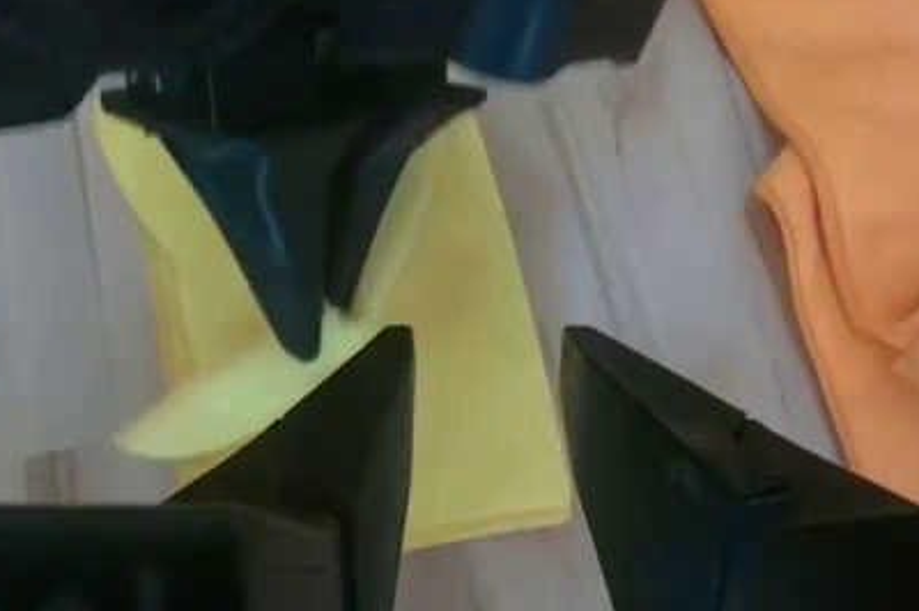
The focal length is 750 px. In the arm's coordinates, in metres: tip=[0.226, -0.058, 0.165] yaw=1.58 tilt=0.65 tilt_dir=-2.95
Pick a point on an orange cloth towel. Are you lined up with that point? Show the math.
Orange cloth towel: at (915, 1)
Spot straight below the gripper: (509, 404)
Offset right in the picture: about 0.155 m
Offset up in the picture: about 0.146 m
Picture right, in the arm's axes = (cos(yaw), sin(yaw)) = (cos(1.58), sin(1.58)) = (-0.009, 1.000)
Picture up, in the arm's axes = (-sin(yaw), cos(yaw)) = (-1.000, -0.009)
Move = offset right * picture right + offset up * picture up = 0.155 * (-0.009, 1.000) + 0.146 * (-1.000, -0.009) = (-0.147, 0.154) m
New position = tip + move = (0.226, -0.058) + (-0.147, 0.154) = (0.079, 0.096) m
Distance to move = sqrt((-0.147)^2 + 0.154^2) = 0.213 m
Lined up (within 0.02 m)? 0.213 >= 0.02, so no
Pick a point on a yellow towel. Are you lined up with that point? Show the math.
Yellow towel: at (442, 276)
Spot straight below the gripper: (509, 404)
Offset right in the picture: about -0.026 m
Offset up in the picture: about 0.049 m
Picture right, in the arm's axes = (cos(yaw), sin(yaw)) = (cos(1.58), sin(1.58)) = (-0.009, 1.000)
Picture up, in the arm's axes = (-sin(yaw), cos(yaw)) = (-1.000, -0.009)
Move = offset right * picture right + offset up * picture up = -0.026 * (-0.009, 1.000) + 0.049 * (-1.000, -0.009) = (-0.049, -0.026) m
New position = tip + move = (0.226, -0.058) + (-0.049, -0.026) = (0.177, -0.084) m
Distance to move = sqrt((-0.049)^2 + (-0.026)^2) = 0.055 m
Lined up (within 0.02 m)? 0.055 >= 0.02, so no
